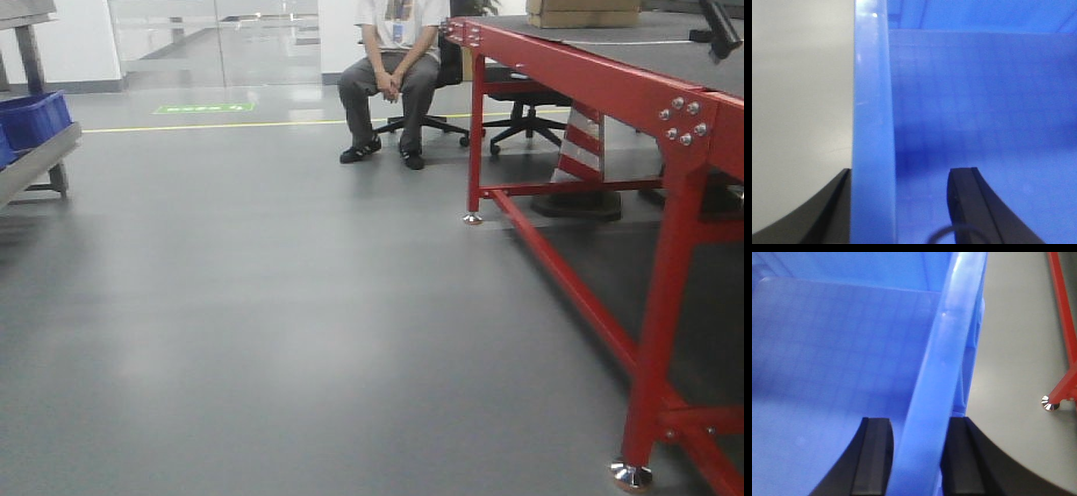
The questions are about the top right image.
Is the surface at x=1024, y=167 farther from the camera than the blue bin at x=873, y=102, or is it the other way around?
the surface at x=1024, y=167

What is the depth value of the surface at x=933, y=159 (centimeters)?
25.9 centimeters

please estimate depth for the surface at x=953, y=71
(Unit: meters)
0.300 meters

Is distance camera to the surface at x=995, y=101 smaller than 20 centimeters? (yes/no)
no

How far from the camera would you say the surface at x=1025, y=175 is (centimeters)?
26.3 centimeters

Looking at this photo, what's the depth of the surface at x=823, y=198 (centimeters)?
8.9 centimeters

